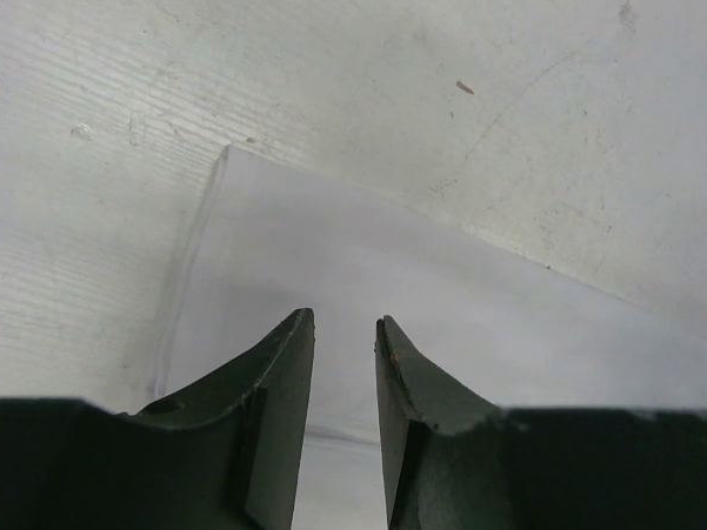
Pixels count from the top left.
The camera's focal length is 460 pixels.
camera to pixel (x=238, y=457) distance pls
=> 0.064 m
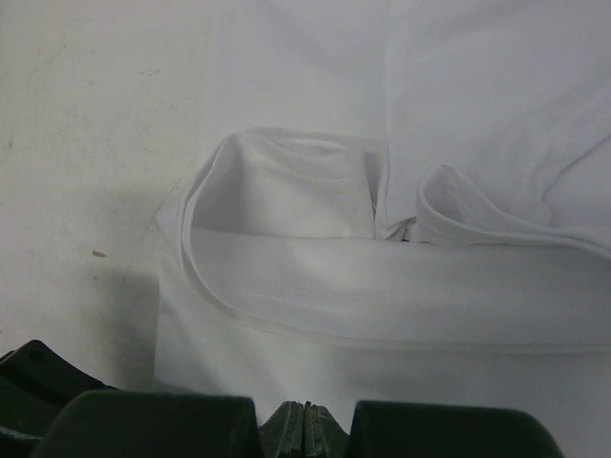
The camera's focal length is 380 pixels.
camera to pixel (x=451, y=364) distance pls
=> 0.161 m
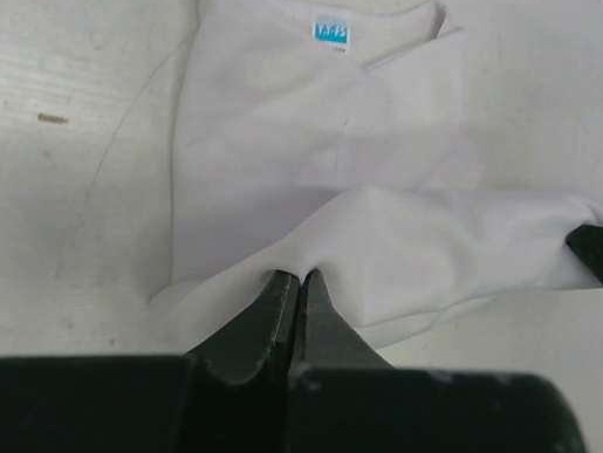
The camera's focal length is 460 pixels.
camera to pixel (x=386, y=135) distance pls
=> 0.314 m
